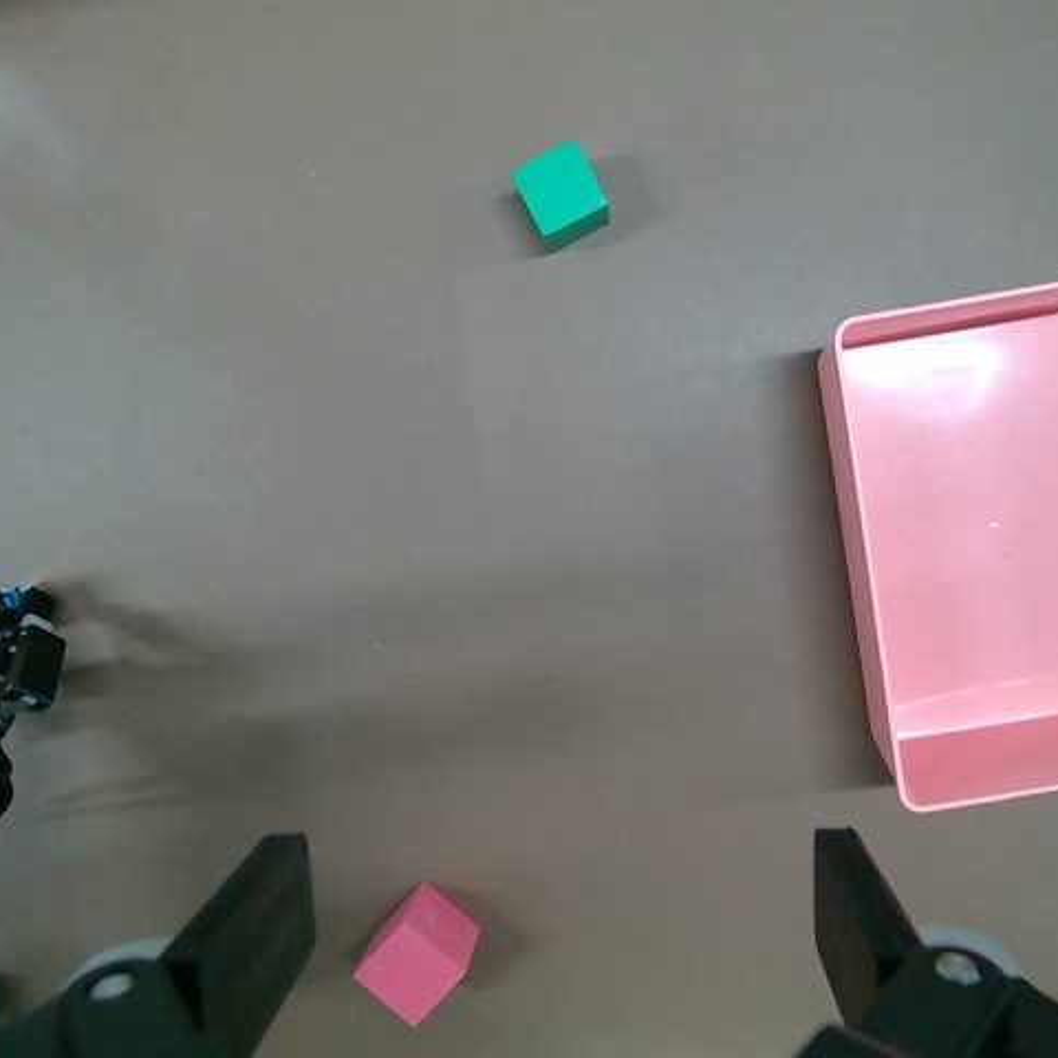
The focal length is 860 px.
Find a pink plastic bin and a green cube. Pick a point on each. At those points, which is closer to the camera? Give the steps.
Pink plastic bin: at (1039, 452), depth ≈ 62.3 cm
Green cube: at (558, 186), depth ≈ 56.1 cm
Compare the depths: 56.1 < 62.3
Answer: green cube
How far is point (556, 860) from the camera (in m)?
0.667
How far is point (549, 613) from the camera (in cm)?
64.6
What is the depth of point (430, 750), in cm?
66.0
